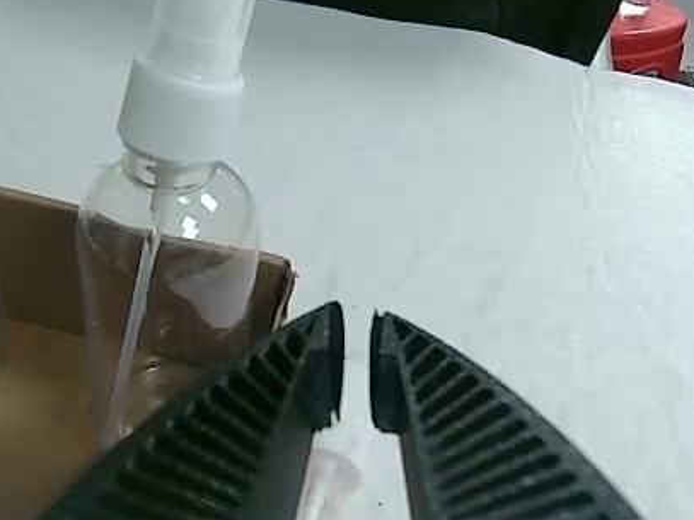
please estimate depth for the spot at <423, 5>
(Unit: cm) About 55.6 centimeters.
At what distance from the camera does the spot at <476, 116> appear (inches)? About 15.0 inches.
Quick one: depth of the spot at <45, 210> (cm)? About 22.1 centimeters.
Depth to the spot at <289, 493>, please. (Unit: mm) About 116 millimeters.
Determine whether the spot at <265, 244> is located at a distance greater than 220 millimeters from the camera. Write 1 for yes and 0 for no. 1
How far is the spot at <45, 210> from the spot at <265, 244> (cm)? About 9.4 centimeters.
